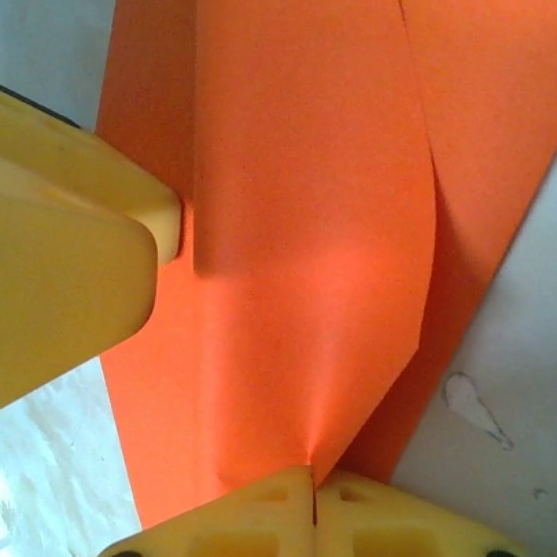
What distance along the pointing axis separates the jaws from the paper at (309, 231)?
11 millimeters or so.
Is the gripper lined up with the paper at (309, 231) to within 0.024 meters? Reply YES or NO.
NO
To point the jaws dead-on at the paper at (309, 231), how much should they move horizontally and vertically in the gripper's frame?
Move 1 millimeter left and 44 millimeters up.
